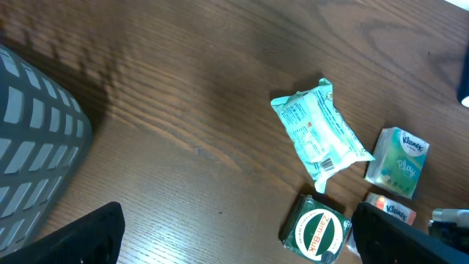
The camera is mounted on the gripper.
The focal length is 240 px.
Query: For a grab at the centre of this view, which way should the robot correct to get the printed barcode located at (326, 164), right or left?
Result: right
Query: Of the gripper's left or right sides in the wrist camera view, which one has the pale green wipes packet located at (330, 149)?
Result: right
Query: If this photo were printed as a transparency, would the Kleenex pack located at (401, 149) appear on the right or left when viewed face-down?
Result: left
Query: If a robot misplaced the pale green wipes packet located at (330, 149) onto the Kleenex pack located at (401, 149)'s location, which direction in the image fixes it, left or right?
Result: left
